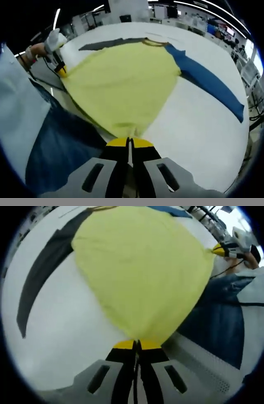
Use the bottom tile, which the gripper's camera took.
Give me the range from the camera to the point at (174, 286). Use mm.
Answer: 136 mm.
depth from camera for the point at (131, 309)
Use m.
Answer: 0.121 m.
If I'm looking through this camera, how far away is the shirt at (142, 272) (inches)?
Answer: 5.1 in.
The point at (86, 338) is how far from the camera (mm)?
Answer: 114 mm.
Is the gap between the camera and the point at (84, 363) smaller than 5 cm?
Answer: No.
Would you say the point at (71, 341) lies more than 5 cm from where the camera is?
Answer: Yes.
